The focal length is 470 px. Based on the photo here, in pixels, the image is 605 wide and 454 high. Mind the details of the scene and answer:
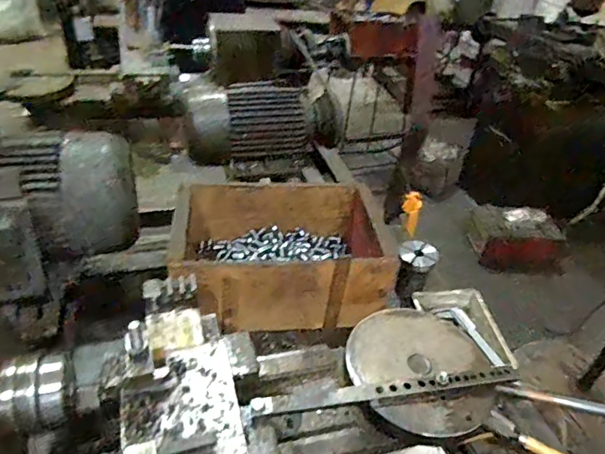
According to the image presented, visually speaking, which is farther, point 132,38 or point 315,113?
point 132,38

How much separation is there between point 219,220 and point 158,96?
0.494m

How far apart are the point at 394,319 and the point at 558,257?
173.8cm

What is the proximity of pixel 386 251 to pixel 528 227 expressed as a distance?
142.3 centimetres

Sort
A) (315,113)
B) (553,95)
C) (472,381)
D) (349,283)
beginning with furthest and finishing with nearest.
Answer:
(553,95)
(315,113)
(349,283)
(472,381)

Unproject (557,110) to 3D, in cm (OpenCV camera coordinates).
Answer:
(114.1, -52.4, 213.1)

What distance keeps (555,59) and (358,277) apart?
6.006 ft

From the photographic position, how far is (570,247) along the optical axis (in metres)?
2.086

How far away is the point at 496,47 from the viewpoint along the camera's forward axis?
252.9cm

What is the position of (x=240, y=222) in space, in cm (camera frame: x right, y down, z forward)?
(-12.4, -0.8, 95.2)

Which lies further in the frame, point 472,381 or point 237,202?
point 237,202

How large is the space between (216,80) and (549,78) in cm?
152.6

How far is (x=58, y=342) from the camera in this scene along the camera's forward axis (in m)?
0.710

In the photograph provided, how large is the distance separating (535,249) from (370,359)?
1.815 metres

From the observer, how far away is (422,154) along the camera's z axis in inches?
104.87

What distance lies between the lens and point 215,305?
75.6 cm

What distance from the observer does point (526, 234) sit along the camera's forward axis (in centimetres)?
221.0

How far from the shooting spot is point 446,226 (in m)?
2.291

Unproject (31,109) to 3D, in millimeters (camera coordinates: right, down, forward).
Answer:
(-722, -313, 1259)

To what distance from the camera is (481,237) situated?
2.251 metres

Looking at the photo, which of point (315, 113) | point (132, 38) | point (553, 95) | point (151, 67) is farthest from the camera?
point (132, 38)

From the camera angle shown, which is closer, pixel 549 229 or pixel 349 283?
pixel 349 283

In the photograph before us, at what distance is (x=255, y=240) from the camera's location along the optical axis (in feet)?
3.070
